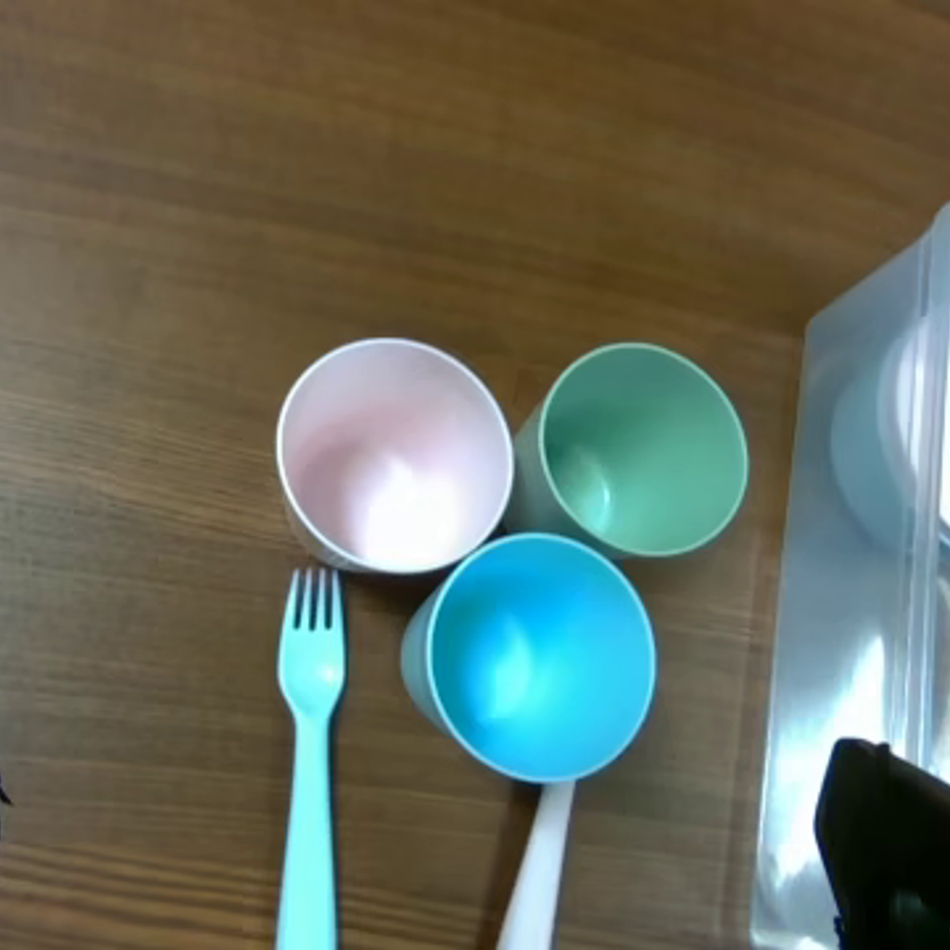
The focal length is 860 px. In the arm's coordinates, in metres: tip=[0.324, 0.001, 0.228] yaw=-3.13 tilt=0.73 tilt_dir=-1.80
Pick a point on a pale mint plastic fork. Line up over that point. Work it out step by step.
Pale mint plastic fork: at (315, 645)
Spot straight below the gripper: (273, 719)
Gap right in the image ≈ 0.013 m
Gap up in the image ≈ 0.028 m
Image right, in the arm's axes = (cos(yaw), sin(yaw)) = (cos(-3.13), sin(-3.13)) = (-1.000, -0.012)
Image up, in the arm's axes = (-sin(yaw), cos(yaw)) = (0.012, -1.000)
Move = gap right × image right + gap up × image up = 0.013 × (-1.000, -0.012) + 0.028 × (0.012, -1.000) = (-0.013, -0.028) m
Target = tip + move = (0.324, 0.001) + (-0.013, -0.028) = (0.311, -0.027) m
Distance to move = √((-0.013)² + (-0.028)²) = 0.031 m
Lined up before the move (within 0.02 m)? 0.031 ≥ 0.02, so no
